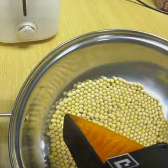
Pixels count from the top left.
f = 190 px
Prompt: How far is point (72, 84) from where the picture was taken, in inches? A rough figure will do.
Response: about 9 inches

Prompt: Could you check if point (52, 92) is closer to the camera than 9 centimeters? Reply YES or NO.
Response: NO

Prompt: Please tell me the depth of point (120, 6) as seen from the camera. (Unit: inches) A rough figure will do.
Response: about 16 inches

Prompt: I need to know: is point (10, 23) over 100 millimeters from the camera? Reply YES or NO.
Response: YES

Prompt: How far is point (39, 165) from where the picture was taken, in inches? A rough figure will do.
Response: about 7 inches

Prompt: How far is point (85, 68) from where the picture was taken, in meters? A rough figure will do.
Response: about 0.24 meters

